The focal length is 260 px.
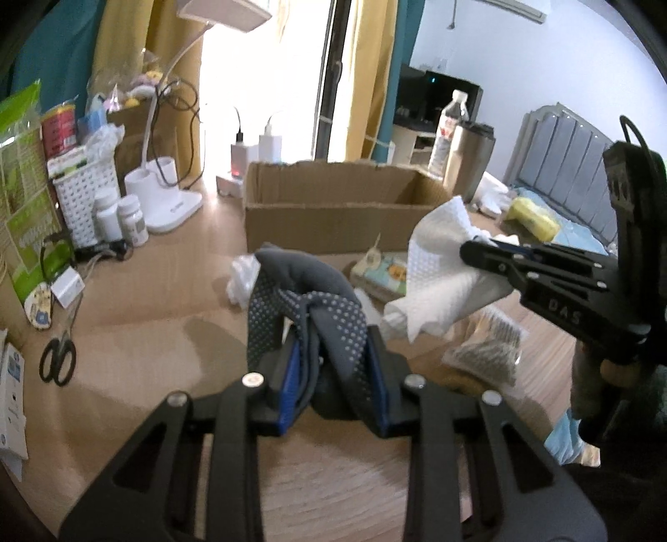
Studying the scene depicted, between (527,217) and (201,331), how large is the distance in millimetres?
573

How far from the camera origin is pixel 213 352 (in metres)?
0.183

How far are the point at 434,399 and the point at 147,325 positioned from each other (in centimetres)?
23.3

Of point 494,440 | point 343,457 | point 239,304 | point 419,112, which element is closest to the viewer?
point 494,440

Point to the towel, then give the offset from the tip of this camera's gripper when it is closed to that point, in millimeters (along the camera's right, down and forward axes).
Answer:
(438, 267), offset (78, -36, 45)

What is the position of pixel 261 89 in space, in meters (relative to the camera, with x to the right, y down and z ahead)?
(-0.391, -1.004, 1.132)

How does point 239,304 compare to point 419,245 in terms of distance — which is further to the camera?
point 239,304

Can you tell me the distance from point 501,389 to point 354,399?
0.164 metres

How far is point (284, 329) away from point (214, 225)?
24.3cm

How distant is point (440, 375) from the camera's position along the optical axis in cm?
19.0

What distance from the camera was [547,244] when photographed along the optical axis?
0.151 meters

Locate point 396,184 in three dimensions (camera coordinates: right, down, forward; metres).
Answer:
(0.100, -0.132, 0.372)

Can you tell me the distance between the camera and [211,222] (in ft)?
1.032

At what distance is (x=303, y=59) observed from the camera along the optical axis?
1091mm

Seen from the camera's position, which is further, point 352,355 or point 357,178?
point 357,178

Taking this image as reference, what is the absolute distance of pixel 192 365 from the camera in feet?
0.559

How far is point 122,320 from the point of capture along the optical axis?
7.13 inches

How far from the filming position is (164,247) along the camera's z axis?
0.264m
